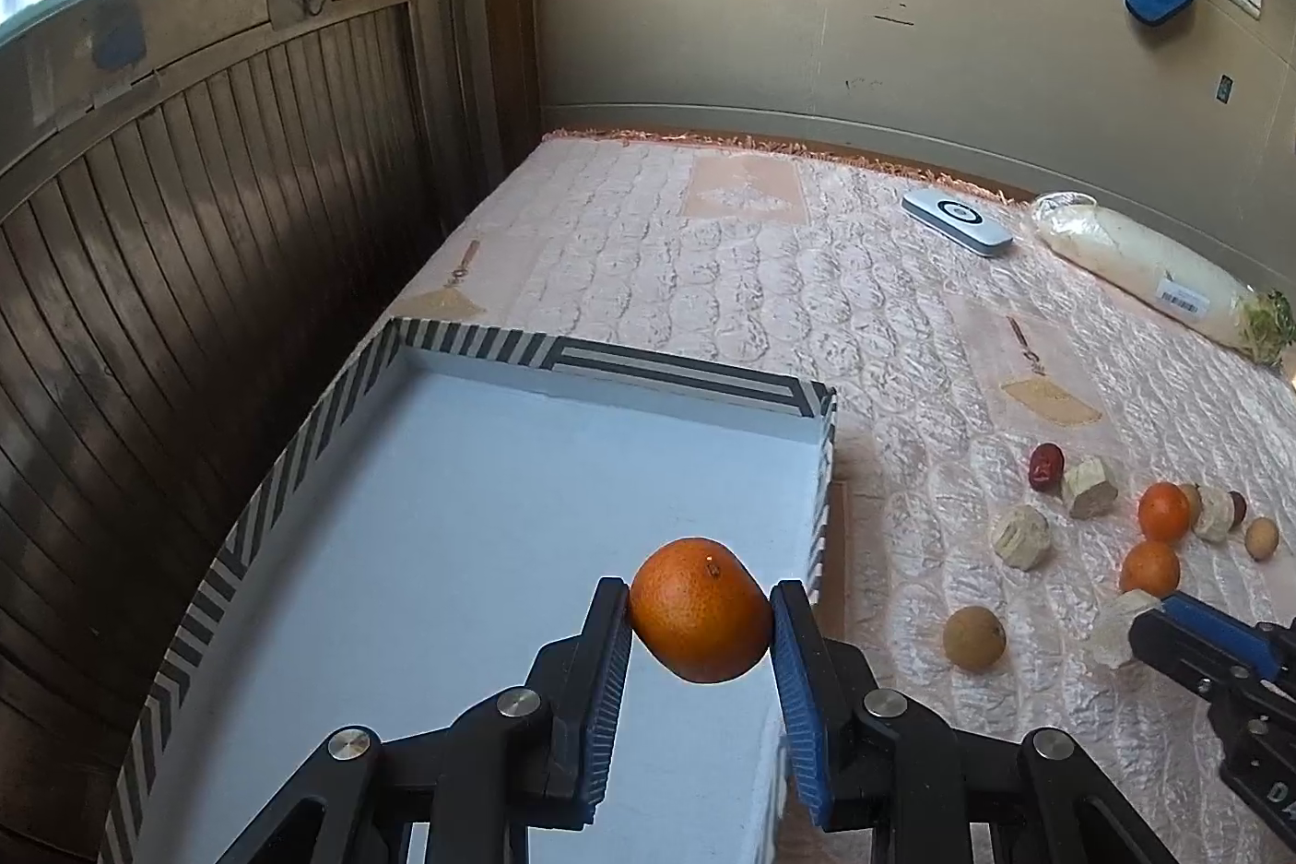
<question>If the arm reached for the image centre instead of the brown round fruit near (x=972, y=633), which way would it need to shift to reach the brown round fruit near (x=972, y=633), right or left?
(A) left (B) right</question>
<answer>B</answer>
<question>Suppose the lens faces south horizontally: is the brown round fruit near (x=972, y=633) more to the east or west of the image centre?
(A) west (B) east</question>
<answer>A</answer>
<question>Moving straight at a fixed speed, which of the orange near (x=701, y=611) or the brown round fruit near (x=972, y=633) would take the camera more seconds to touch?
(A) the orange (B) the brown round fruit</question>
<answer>B</answer>
